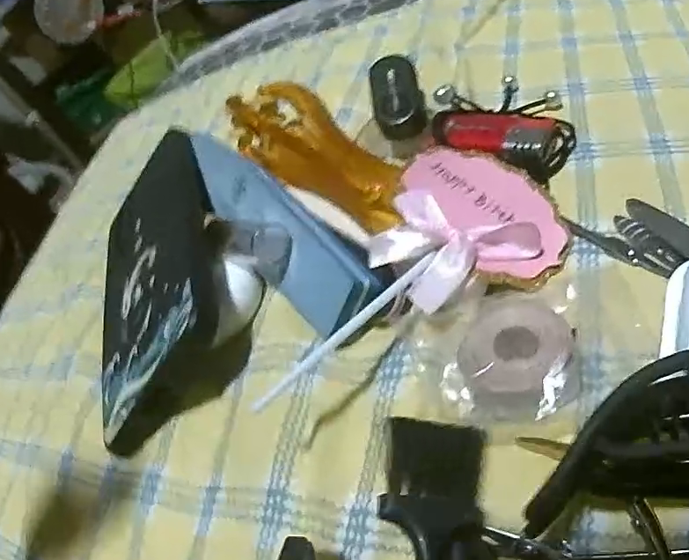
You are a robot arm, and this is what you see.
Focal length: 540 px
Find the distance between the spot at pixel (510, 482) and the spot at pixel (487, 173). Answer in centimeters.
9.8 cm
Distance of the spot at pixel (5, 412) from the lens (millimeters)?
259 mm
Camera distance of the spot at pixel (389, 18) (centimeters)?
33.6 cm
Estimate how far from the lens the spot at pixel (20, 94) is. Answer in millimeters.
1044 mm
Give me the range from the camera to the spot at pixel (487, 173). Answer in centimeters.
17.0 cm
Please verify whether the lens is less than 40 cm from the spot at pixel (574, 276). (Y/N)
Y
